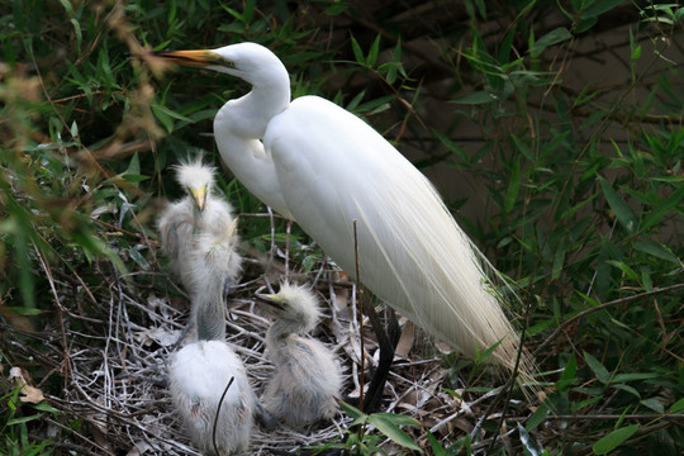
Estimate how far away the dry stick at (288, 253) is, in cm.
1015.6
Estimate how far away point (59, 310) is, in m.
9.833
